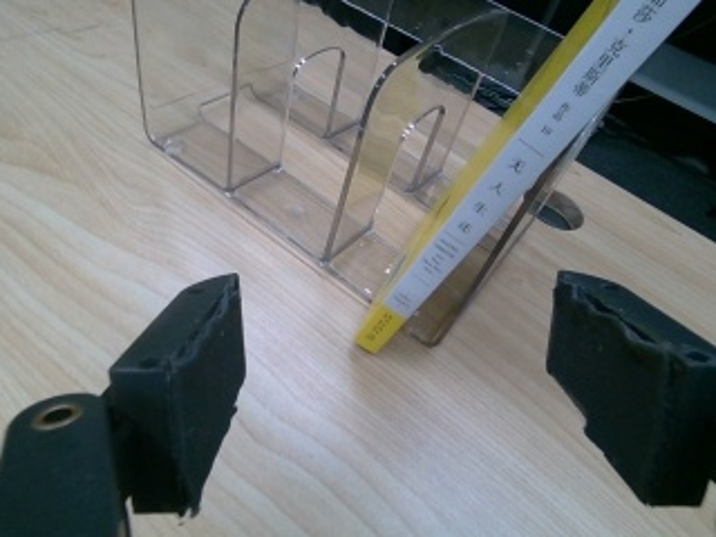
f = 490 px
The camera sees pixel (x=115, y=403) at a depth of 0.066 meters.
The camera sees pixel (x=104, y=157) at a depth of 0.313 meters.
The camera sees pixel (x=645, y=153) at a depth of 1.943 meters.
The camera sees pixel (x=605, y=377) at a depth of 0.080 meters.
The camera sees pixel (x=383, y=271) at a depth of 0.298 meters.
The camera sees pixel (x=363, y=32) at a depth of 0.340 meters.
